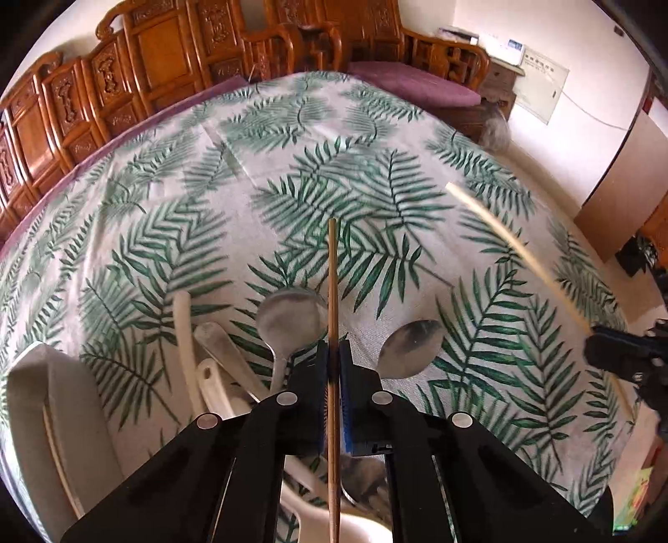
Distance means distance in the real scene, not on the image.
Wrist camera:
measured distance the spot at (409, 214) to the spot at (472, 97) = 93.2 cm
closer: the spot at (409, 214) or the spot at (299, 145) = the spot at (409, 214)
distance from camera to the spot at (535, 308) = 16.2 cm
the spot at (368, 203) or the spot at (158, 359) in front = the spot at (158, 359)
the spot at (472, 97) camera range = 67.9 cm
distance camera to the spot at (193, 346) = 14.4 cm
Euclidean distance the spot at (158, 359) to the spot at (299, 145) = 25.2 cm
